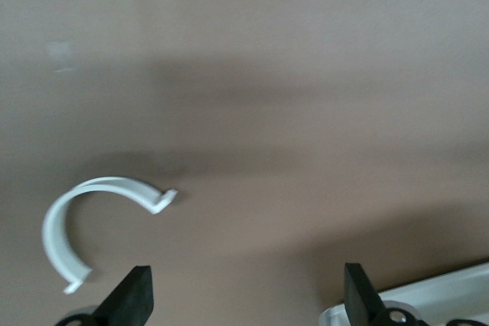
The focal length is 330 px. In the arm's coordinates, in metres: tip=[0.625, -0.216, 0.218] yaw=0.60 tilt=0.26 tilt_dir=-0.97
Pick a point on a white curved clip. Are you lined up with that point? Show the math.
White curved clip: at (55, 230)
Spot straight below the gripper: (260, 136)
Offset right in the picture ≈ -0.257 m
Offset up in the picture ≈ -0.111 m
Picture right, in the arm's axes = (cos(yaw), sin(yaw)) = (cos(0.60), sin(0.60)) = (0.825, 0.565)
Picture up, in the arm's axes = (-sin(yaw), cos(yaw)) = (-0.565, 0.825)
Move = offset right × picture right + offset up × picture up = -0.257 × (0.825, 0.565) + (-0.111) × (-0.565, 0.825) = (-0.149, -0.237) m
Target = tip + move = (0.625, -0.216) + (-0.149, -0.237) = (0.476, -0.453) m
Distance to move = √((-0.149)² + (-0.237)²) = 0.280 m
Lined up (within 0.02 m)? 0.280 ≥ 0.02, so no
